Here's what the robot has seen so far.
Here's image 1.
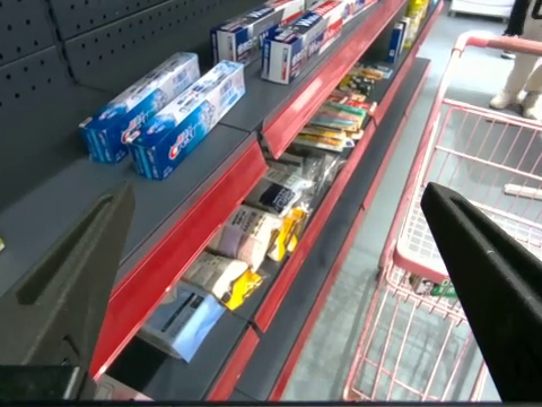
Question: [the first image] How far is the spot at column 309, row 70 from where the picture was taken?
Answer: 57.3 cm

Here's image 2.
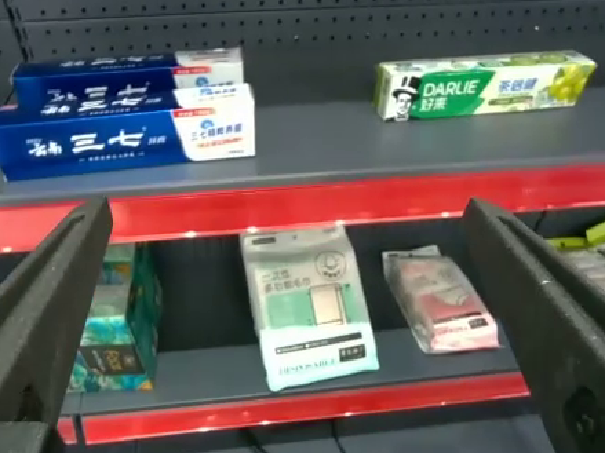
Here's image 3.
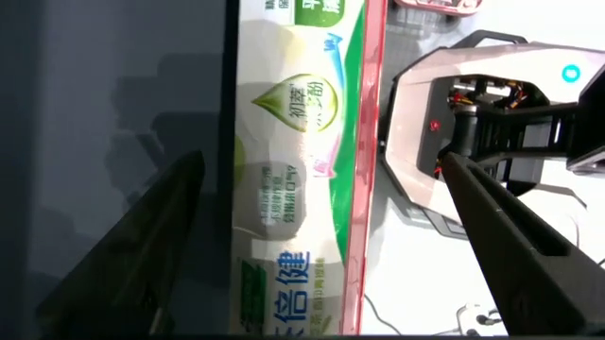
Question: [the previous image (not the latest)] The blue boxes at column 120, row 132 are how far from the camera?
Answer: 37.3 cm

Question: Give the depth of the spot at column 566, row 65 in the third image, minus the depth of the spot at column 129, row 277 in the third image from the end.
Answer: 54.2 cm

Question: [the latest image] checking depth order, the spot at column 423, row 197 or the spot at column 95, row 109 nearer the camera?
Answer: the spot at column 95, row 109

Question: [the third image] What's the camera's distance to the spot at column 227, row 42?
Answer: 14.6 cm

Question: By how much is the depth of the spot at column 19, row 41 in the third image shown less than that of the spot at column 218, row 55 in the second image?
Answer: 30.5 cm

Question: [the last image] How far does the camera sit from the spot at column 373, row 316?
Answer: 105.2 cm

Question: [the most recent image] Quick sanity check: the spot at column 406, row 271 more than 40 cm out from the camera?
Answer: yes

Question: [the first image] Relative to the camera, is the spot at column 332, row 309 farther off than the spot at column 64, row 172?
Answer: yes

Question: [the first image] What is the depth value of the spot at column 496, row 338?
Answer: 9.5 cm

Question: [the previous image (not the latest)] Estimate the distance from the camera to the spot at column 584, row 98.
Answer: 55.0 cm

